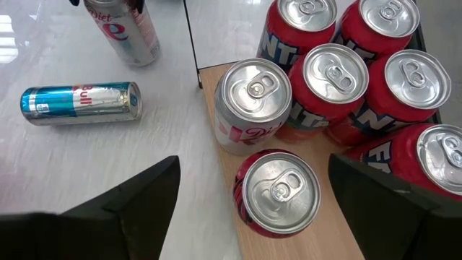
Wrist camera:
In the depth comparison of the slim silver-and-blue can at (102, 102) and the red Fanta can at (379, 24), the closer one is the red Fanta can.
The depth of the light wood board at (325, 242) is 26.6 cm.
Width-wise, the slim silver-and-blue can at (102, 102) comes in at 5.0 cm.
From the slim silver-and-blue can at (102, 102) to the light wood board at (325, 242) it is 31.9 cm.
